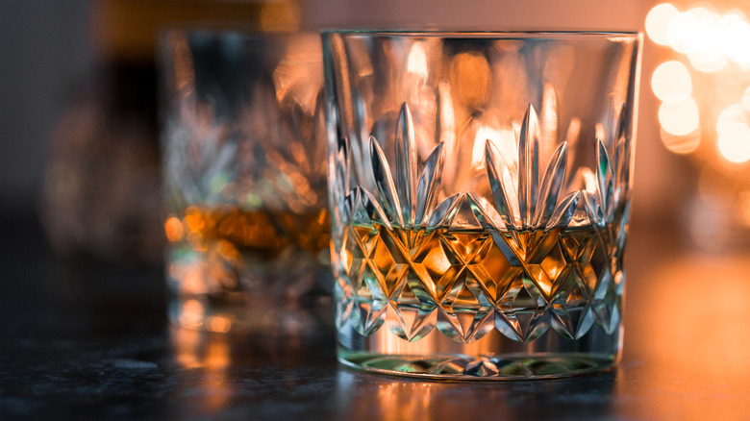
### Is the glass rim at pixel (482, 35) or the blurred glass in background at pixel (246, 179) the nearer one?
the glass rim

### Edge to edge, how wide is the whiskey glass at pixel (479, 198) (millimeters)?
91 mm

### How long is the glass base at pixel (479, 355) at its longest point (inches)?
2.9 in

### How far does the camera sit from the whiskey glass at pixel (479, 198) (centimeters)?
41.4 cm

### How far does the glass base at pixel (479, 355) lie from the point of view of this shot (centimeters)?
41.5 cm

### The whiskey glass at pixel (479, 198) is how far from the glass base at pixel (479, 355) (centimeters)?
4.1 cm

